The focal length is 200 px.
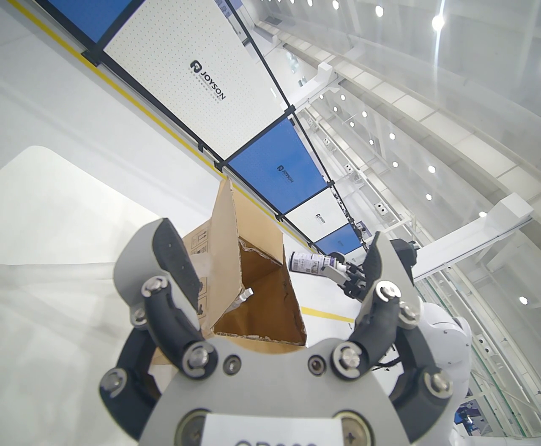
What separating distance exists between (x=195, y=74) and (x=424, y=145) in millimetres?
5762

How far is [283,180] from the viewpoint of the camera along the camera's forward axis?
293.5 centimetres

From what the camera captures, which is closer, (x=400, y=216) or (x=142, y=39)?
(x=142, y=39)

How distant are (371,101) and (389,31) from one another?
183.1 centimetres

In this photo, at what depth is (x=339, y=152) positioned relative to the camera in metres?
6.590

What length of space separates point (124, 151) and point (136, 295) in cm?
174.4

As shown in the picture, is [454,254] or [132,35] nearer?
[132,35]

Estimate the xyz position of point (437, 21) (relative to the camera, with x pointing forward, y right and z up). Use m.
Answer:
(3.074, 2.864, 3.555)

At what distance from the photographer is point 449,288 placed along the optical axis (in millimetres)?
5704

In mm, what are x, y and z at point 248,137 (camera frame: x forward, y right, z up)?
(2375, -297, 1017)

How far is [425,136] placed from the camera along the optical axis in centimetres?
491.4

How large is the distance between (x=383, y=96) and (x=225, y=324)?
664.4cm

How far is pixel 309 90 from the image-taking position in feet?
18.939

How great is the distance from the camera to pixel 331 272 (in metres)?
0.387

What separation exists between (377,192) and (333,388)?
282.67 inches

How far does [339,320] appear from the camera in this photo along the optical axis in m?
3.485

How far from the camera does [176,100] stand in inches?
75.58

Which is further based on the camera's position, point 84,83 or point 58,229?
point 84,83

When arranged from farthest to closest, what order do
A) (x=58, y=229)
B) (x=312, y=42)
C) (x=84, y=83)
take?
1. (x=312, y=42)
2. (x=84, y=83)
3. (x=58, y=229)

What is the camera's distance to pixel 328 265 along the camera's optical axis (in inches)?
15.58

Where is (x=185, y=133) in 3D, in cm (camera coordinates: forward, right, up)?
(227.2, -101.6, 103.2)

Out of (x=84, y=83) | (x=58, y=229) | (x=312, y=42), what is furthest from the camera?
(x=312, y=42)

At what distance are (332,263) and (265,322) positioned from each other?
309 mm
